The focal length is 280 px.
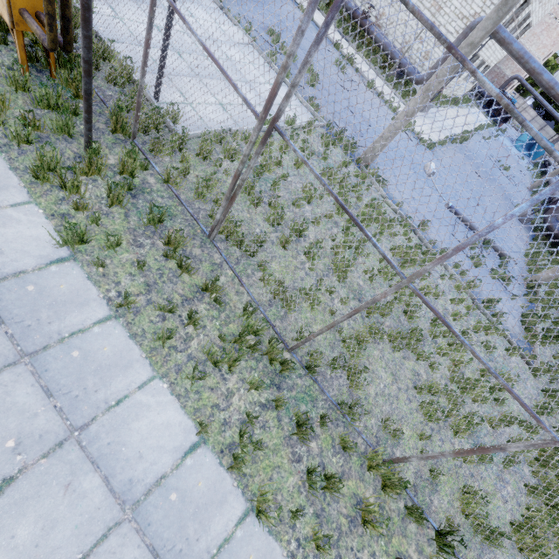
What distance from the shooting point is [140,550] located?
111 inches

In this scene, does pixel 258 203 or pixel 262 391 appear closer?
pixel 262 391

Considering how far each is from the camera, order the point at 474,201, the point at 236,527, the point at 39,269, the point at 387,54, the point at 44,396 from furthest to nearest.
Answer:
1. the point at 387,54
2. the point at 474,201
3. the point at 39,269
4. the point at 236,527
5. the point at 44,396

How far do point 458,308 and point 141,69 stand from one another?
971cm

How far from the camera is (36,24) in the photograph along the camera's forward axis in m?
4.11

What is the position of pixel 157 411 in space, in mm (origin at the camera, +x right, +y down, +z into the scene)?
(-1510, 1639, 3463)

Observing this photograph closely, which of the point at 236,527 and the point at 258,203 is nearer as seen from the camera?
the point at 236,527

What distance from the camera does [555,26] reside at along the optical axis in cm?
4025

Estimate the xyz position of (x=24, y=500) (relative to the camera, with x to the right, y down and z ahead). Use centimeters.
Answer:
(-239, 206, 261)

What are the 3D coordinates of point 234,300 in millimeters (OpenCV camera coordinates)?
(-768, 365, 4773)

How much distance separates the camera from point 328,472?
399cm

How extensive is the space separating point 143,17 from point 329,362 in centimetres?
1019

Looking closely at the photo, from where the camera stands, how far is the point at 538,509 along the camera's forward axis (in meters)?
5.63

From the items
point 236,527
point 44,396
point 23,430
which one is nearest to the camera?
point 23,430

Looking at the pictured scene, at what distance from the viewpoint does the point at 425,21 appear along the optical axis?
2250mm

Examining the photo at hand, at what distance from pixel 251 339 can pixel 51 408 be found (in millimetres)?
2443

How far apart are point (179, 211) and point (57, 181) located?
1788 millimetres

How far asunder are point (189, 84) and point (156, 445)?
8.07m

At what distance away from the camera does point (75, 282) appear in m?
3.70

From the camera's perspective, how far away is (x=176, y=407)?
3588 millimetres

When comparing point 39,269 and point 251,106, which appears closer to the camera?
point 251,106

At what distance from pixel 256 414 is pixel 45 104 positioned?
6.09 metres

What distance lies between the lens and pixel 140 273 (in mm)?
4188
